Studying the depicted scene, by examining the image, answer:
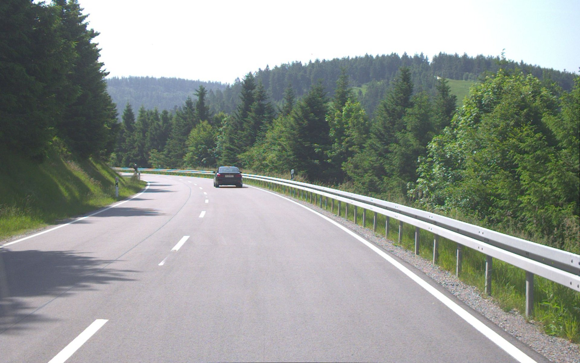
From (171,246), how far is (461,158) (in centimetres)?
2521

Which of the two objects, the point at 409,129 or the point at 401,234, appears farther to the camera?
the point at 409,129

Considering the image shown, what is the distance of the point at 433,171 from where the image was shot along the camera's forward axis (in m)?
44.9

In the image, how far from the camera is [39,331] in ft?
31.5

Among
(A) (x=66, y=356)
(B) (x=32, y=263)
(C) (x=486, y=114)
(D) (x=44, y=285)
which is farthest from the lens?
(C) (x=486, y=114)

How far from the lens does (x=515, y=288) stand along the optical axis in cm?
1165

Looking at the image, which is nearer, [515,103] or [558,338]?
[558,338]

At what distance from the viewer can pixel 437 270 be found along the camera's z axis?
15.6 metres

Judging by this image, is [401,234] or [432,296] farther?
[401,234]

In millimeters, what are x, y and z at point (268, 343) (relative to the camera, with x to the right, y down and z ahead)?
(-174, 1428, 8977)

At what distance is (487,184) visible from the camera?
3695 centimetres

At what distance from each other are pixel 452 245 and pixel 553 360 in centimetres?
790

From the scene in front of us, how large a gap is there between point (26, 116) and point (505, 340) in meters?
31.3

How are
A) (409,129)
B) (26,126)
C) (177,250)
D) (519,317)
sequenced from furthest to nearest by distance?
(409,129) → (26,126) → (177,250) → (519,317)

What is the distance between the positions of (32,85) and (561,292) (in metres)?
30.3

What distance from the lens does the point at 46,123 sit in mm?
38090

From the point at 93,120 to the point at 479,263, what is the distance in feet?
184

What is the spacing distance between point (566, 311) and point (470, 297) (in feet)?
8.68

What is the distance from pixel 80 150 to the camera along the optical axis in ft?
216

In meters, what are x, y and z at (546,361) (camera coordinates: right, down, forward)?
(2.05, 1.45, 8.22)

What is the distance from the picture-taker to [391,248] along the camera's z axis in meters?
19.2

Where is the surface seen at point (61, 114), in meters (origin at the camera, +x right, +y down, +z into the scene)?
(-9.01, -2.50, 41.15)

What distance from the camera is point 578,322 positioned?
31.7ft
